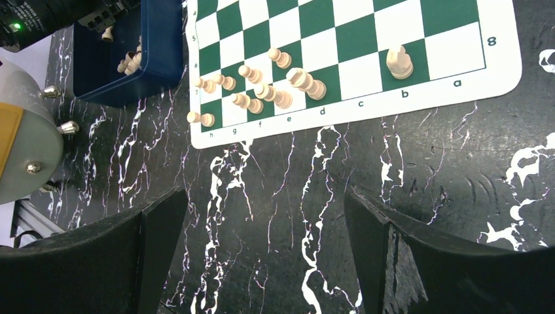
- If the hand keeps moving straight where it points, how far until the fingertips are level with the blue tray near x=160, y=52?
[A] 25.8 centimeters
[B] 18.0 centimeters
- A
- Determine if the blue tray is positioned left of the end effector.
[A] Yes
[B] No
- A
